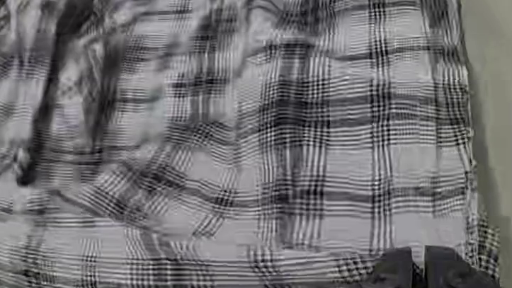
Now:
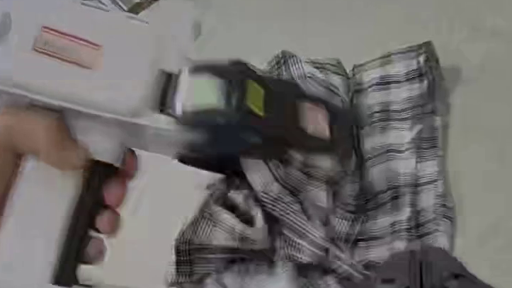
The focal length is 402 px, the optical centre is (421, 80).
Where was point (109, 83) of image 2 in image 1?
out of view
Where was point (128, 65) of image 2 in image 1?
out of view
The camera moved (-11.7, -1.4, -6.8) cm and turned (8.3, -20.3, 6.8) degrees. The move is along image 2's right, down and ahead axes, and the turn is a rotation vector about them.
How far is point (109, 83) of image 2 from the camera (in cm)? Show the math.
Same point in image 1: out of view, so can't triangulate
Depth ≈ 16.8 cm
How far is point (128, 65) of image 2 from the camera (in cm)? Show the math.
Same point in image 1: out of view, so can't triangulate
Depth ≈ 17.7 cm
